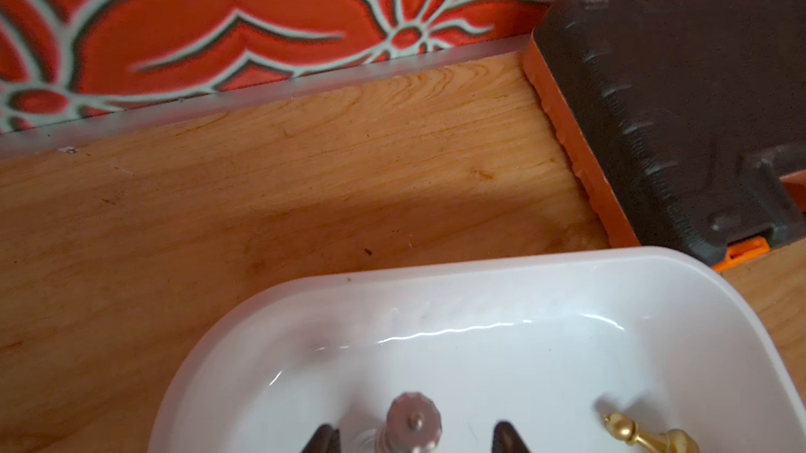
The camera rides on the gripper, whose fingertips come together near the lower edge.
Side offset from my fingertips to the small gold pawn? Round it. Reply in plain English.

That's 0.13 m to the right.

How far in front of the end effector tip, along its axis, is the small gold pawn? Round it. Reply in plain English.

Estimated 0.05 m.

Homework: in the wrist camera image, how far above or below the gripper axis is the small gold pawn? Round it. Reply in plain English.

Should be 0.08 m down.

